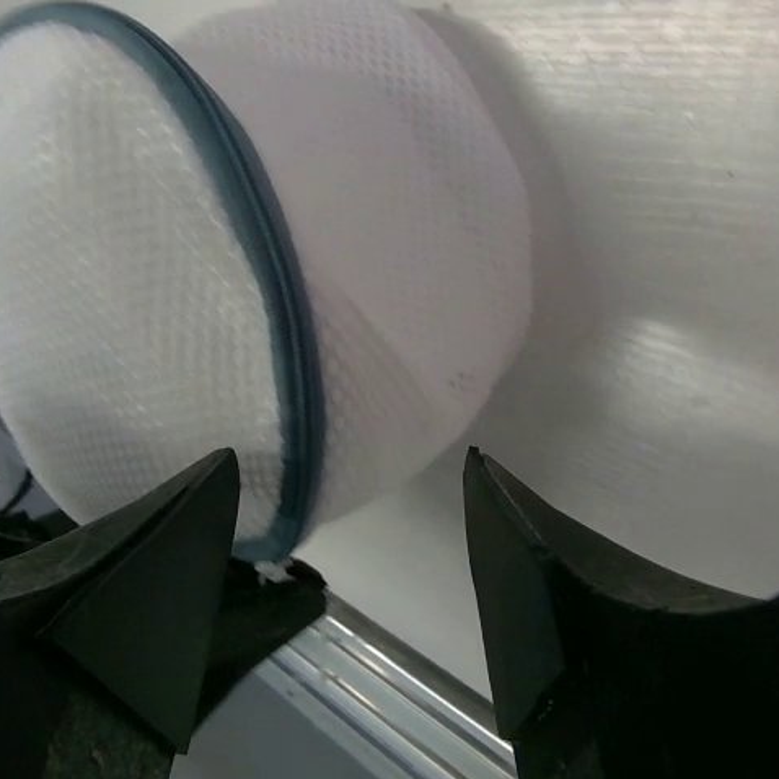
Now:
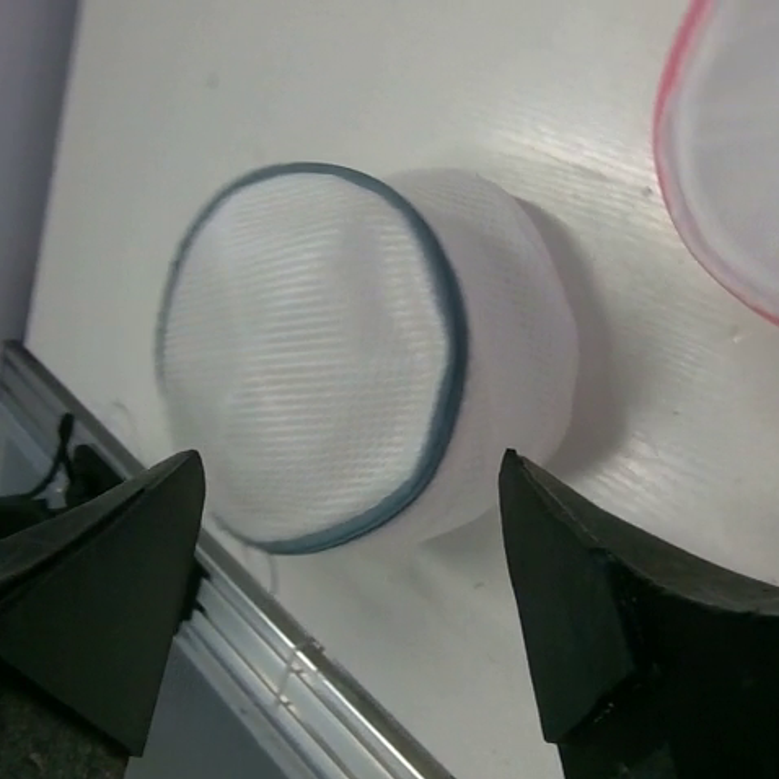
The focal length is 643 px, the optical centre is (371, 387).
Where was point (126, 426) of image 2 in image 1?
hidden
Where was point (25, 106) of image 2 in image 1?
out of view
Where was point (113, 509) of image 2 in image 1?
on the gripper
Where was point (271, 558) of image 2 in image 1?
hidden
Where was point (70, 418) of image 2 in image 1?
hidden
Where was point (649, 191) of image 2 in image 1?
out of view
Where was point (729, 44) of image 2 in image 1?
out of view
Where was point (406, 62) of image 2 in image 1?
out of view
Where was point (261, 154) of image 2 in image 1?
hidden
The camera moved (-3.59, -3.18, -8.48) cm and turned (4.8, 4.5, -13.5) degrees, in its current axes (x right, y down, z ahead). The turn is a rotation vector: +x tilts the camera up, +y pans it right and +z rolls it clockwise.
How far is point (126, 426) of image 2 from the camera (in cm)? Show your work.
In image 1: hidden, so can't triangulate
Depth by eye ≈ 56.0 cm
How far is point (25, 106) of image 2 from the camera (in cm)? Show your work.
In image 1: out of view, so can't triangulate
Depth by eye ≈ 61.0 cm
